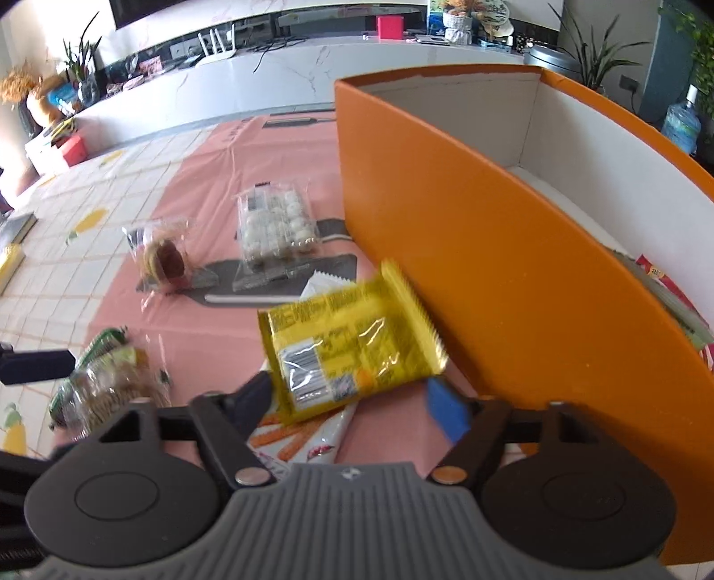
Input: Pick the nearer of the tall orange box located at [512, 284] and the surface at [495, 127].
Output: The tall orange box located at [512, 284].
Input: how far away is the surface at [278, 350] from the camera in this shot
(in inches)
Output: ~6.5 inches.
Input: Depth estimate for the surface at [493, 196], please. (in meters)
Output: ~0.102 meters.
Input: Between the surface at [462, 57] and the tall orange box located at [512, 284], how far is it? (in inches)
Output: ~62.8 inches.
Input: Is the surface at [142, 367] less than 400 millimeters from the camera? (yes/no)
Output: Yes.
